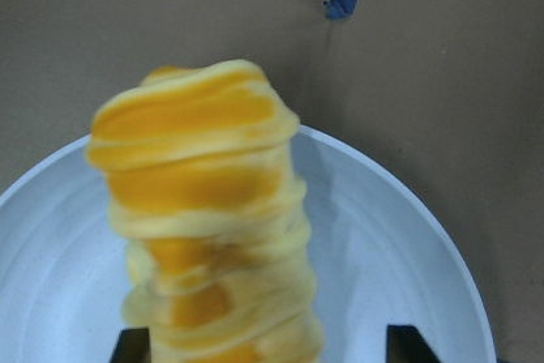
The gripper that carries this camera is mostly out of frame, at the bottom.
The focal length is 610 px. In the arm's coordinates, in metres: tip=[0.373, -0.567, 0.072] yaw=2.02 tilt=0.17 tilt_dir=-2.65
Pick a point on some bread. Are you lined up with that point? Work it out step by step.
Bread: at (213, 253)
Where the gripper would land: (263, 340)
Error right in the picture ≈ -0.015 m
Error up in the picture ≈ 0.025 m
Picture right, in the arm's axes = (cos(yaw), sin(yaw)) = (cos(2.02), sin(2.02)) = (-0.434, 0.901)
Picture up, in the arm's axes = (-sin(yaw), cos(yaw)) = (-0.901, -0.434)
Move = error right × picture right + error up × picture up = -0.015 × (-0.434, 0.901) + 0.025 × (-0.901, -0.434) = (-0.016, -0.024) m
Target = tip + move = (0.373, -0.567) + (-0.016, -0.024) = (0.357, -0.591) m
Length of the move = √((-0.016)² + (-0.024)²) = 0.029 m
Lined up (within 0.02 m)? 0.029 ≥ 0.02, so no
